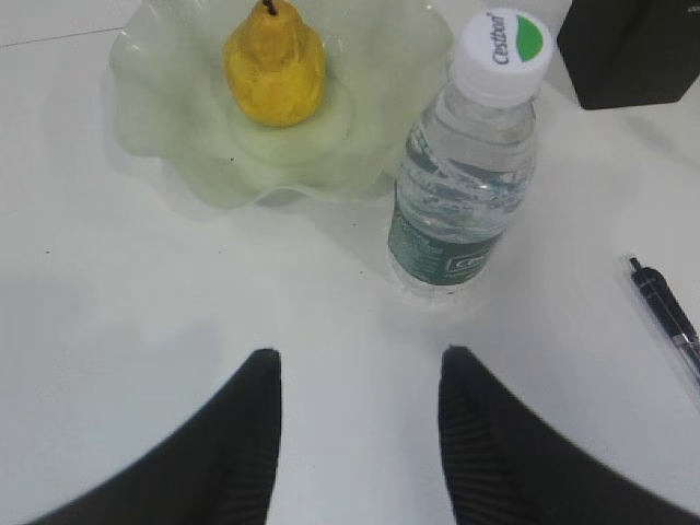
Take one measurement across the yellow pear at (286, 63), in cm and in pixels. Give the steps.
True size ≈ 6.4 cm
Edges: (224, 63), (324, 63)
Size in pixels = 324 − 224 = 100 px
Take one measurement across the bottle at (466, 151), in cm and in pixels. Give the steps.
True size ≈ 5.5 cm
Edges: (412, 127), (530, 180)
Size in pixels = √((530 − 412)² + (180 − 127)²) = 129 px
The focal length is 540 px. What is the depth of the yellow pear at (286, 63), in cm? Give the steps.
Depth = focal length × true size ÷ size in pixels = 540 × 6.4 ÷ 100 = 34.6 cm
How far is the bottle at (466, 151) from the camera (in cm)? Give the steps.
Depth = focal length × true size ÷ size in pixels = 540 × 5.5 ÷ 129 = 23.0 cm
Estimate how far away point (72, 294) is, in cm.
32.9
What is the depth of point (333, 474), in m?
0.283
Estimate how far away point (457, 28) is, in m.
0.429
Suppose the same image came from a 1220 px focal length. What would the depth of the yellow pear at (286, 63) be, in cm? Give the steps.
Depth = focal length × true size ÷ size in pixels = 1220 × 6.4 ÷ 100 = 78.1 cm
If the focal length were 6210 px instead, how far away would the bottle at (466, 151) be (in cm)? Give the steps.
Depth = focal length × true size ÷ size in pixels = 6210 × 5.5 ÷ 129 = 264.8 cm
